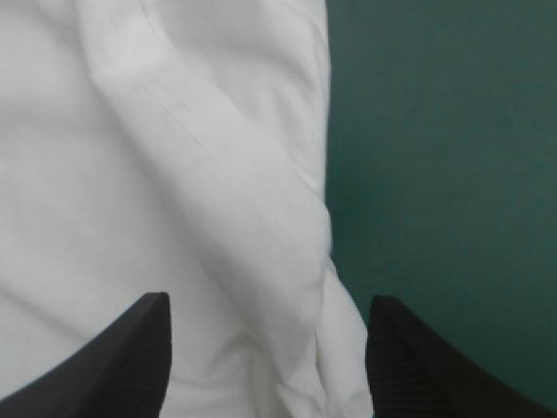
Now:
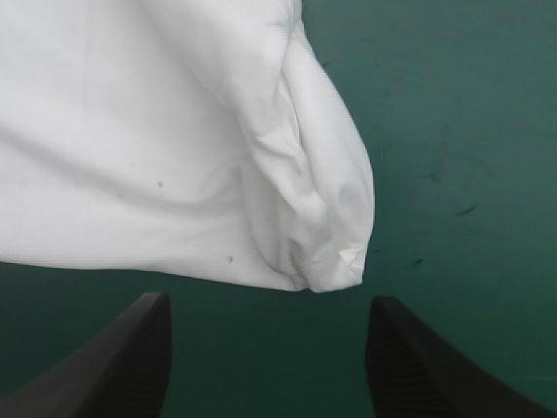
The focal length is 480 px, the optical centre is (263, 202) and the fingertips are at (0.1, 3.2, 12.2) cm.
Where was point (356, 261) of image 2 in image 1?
out of view
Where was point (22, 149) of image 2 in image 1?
[33, 312]
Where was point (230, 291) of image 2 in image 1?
out of view
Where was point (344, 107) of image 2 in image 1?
[357, 312]
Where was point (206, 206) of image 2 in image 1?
[215, 383]
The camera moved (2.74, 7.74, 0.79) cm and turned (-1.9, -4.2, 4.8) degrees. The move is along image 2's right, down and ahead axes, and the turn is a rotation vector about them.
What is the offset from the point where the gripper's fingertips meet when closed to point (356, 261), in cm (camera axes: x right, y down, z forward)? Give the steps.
In image 1: out of view, so can't triangulate
Depth ≈ 21.3 cm
Right of the camera = (x − centre x) × depth ÷ focal length = (356 − 263) × 21.3 ÷ 480 = 4.1 cm
Down from the camera = (y − centre y) × depth ÷ focal length = (261 − 202) × 21.3 ÷ 480 = 2.6 cm
Offset = (right, down, depth) − fingertips = (4.1, 2.6, 21.3) − (0.1, 3.2, 12.2) = (4.0, -0.6, 9.1) cm
Between the fingers? no
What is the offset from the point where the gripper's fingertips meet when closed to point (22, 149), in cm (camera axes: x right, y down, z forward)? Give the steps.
In image 1: (33, 312)
Lens distortion: small
With the camera's turn undone = (33, 312) rotated by (1.9, 4.2, -4.8) degrees = (85, 309)
Disparity in y = 309 − 149 = 160 px
Pixels from centre = 309 − 202 = 107 px
Depth = (focal length × move down − pixels from centre × move ahead) ÷ disparity = (480 × 7.74 − 107 × 0.79) ÷ 160 = (3715.2 − 84.53) ÷ 160 = 3630.67 ÷ 160 = 22.7 cm
Right of the camera = (x − centre x) × depth ÷ focal length = (22 − 263) × 22.7 ÷ 480 = -11.4 cm
Down from the camera = (y − centre y) × depth ÷ focal length = (149 − 202) × 22.7 ÷ 480 = -2.5 cm
Offset = (right, down, depth) − fingertips = (-11.4, -2.5, 22.7) − (0.1, 3.2, 12.2) = (-11.5, -5.7, 10.5) cm
Between the fingers? no
